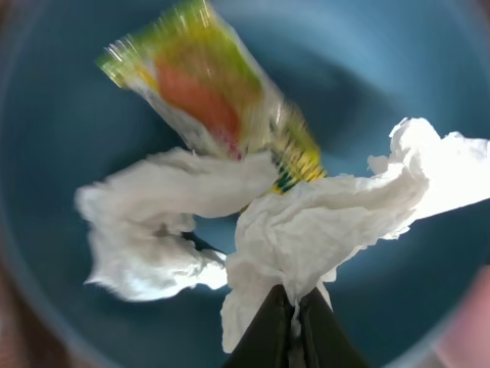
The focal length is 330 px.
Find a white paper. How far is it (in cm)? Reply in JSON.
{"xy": [140, 208], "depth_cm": 11.5}
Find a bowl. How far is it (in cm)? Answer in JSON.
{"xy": [376, 61], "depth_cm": 15.9}
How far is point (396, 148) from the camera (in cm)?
12.1
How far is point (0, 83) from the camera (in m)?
0.116
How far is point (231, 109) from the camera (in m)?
0.142
